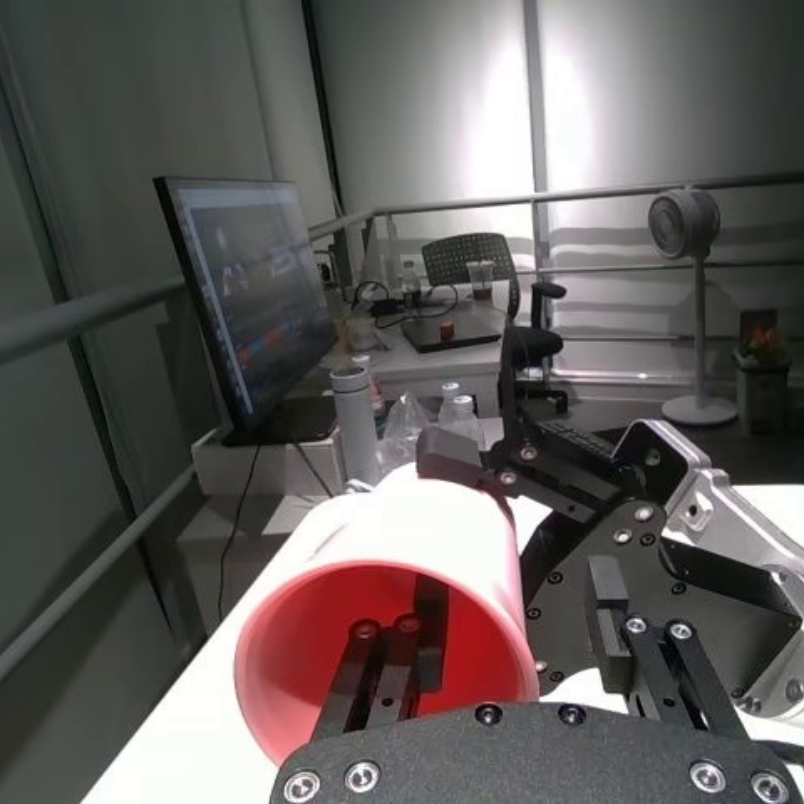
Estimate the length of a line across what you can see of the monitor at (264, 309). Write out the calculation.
Actual span ~ 36.0 cm
Edge pixels: (223, 181), (289, 387)
Apparent span = sqrt((289 - 223)**2 + (387 - 181)**2) = 216 px
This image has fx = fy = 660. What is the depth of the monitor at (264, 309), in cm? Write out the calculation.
Distance from the camera = focal length * actual span / apparent span = 660 * 36.0 / 216 = 110.0 cm
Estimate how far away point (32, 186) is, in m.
1.174
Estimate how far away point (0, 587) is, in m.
0.996
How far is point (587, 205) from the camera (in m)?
3.203
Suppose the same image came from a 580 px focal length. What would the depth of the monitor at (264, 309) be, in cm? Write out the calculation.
Distance from the camera = focal length * actual span / apparent span = 580 * 36.0 / 216 = 96.7 cm
